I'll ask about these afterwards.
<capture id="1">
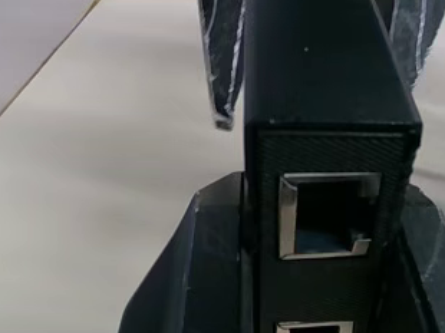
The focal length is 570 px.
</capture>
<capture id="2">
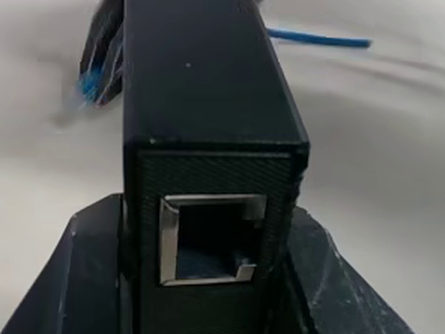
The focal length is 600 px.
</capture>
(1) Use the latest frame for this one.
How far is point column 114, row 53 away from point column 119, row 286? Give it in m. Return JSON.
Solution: {"answer_m": 0.237}
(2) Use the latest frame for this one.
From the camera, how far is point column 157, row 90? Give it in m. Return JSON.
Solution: {"answer_m": 0.070}
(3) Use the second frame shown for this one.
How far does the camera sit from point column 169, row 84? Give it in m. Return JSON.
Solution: {"answer_m": 0.071}
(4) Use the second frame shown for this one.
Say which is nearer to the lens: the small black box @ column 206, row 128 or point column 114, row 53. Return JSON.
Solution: {"answer": "small black box @ column 206, row 128"}
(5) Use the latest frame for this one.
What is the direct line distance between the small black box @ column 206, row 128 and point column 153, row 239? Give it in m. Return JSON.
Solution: {"answer_m": 0.014}
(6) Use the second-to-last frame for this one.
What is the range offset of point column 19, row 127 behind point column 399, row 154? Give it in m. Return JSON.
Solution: {"answer_m": 0.271}
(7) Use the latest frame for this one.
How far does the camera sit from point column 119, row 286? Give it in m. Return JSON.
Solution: {"answer_m": 0.069}
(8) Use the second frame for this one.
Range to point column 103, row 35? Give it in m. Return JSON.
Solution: {"answer_m": 0.293}
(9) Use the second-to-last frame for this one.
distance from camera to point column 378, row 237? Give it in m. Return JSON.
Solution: {"answer_m": 0.070}
